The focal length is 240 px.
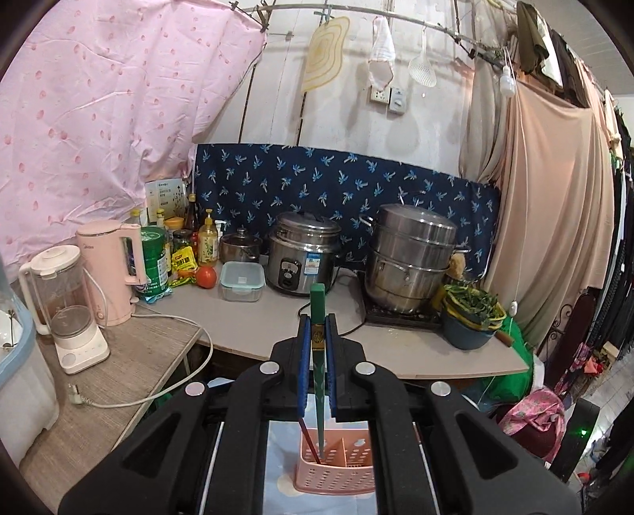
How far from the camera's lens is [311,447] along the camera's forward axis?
268 millimetres

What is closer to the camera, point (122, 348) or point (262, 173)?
point (122, 348)

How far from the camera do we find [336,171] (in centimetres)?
96.4

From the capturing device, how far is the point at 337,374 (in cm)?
7.7

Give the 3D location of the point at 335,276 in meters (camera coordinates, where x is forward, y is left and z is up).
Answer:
(1.071, -0.075, -0.085)

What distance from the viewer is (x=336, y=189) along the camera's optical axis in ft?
3.25

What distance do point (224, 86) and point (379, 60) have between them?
674mm

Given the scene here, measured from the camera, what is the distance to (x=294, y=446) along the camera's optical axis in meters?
0.36

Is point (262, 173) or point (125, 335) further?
point (262, 173)

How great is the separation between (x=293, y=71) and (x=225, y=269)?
966mm

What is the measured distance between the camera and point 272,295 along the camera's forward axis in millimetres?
828

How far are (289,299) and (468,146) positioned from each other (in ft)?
3.62

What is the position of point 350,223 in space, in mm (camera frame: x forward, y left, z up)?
(1045, -141, 147)

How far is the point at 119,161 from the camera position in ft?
1.73

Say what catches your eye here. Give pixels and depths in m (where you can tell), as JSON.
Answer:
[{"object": "counter", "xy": [277, 316], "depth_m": 0.710}, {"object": "red chopstick", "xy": [307, 435], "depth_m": 0.267}, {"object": "green chopstick", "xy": [317, 376]}]

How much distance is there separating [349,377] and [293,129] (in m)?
1.15

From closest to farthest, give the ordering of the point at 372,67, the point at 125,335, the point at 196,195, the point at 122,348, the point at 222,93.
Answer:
the point at 122,348 → the point at 125,335 → the point at 372,67 → the point at 222,93 → the point at 196,195

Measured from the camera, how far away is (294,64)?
90.9cm
